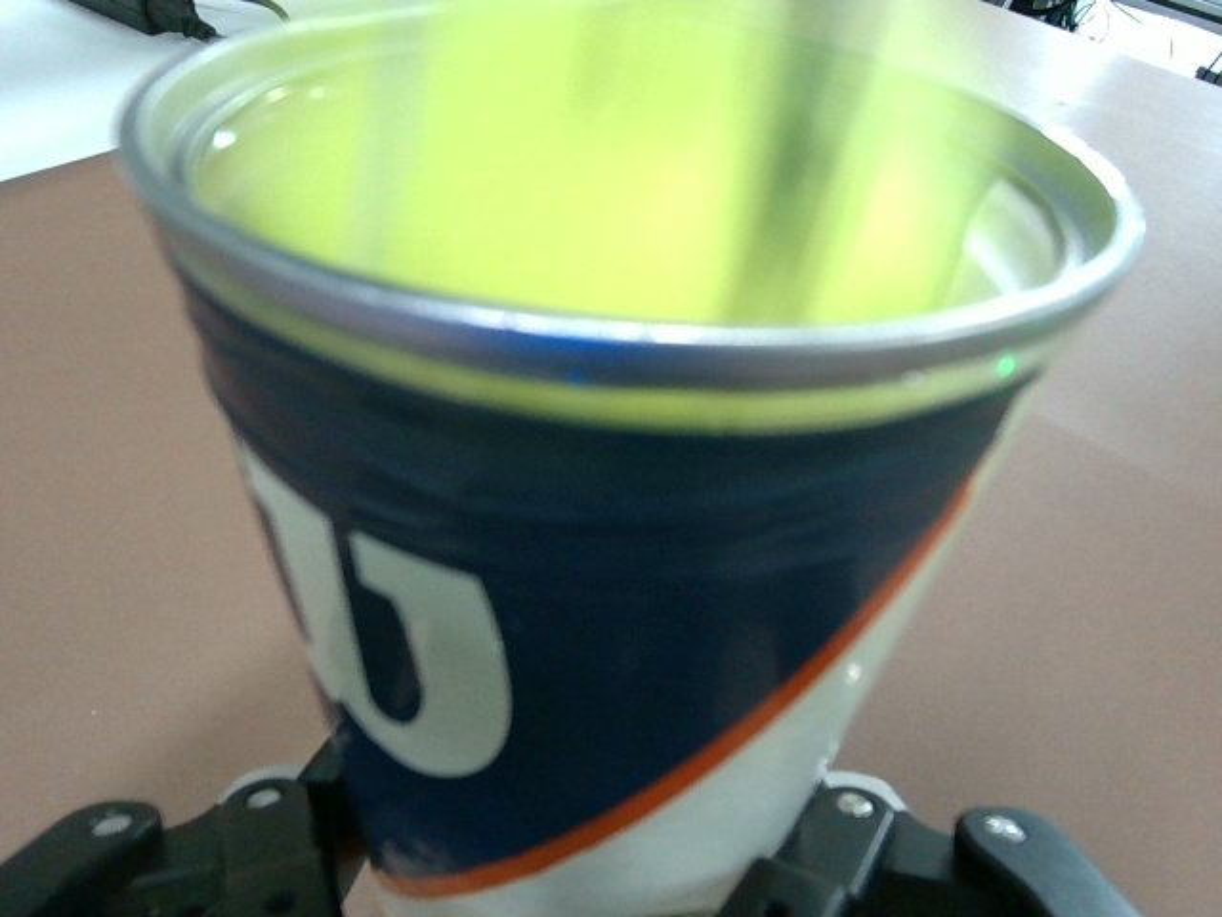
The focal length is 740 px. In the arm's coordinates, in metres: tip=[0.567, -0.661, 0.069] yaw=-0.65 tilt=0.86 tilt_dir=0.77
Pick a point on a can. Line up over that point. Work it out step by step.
Can: at (573, 574)
Going straight down, the gripper lands at: (570, 746)
Gap right in the picture: about -0.010 m
Gap up in the picture: about -0.025 m (measured in the arm's xy plane; from this camera angle, the point appears above the landing spot)
Picture right, in the arm's axes = (cos(yaw), sin(yaw)) = (cos(-0.65), sin(-0.65)) = (0.796, -0.605)
Picture up, in the arm's axes = (-sin(yaw), cos(yaw)) = (0.605, 0.796)
Move = gap right * picture right + gap up * picture up = -0.010 * (0.796, -0.605) + (-0.025) * (0.605, 0.796) = (-0.023, -0.014) m
New position = tip + move = (0.567, -0.661) + (-0.023, -0.014) = (0.544, -0.675) m
Length of the move = sqrt((-0.023)^2 + (-0.014)^2) = 0.027 m
Lined up to begin with (within 0.02 m)? 0.027 >= 0.02, so no
